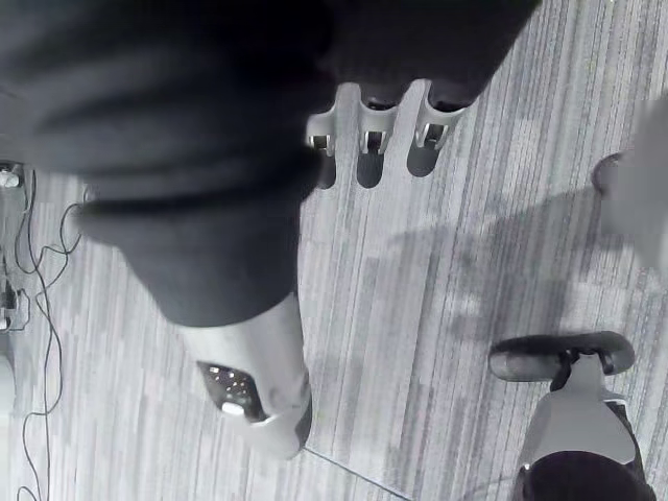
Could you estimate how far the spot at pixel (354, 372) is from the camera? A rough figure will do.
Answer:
approx. 68 centimetres
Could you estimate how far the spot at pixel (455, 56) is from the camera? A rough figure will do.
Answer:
approx. 7 centimetres
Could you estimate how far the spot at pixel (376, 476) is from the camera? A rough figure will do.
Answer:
approx. 65 centimetres
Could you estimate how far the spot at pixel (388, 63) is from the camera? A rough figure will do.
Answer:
approx. 7 centimetres
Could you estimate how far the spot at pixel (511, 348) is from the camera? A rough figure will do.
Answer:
approx. 55 centimetres
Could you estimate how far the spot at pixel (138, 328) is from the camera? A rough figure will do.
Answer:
approx. 107 centimetres
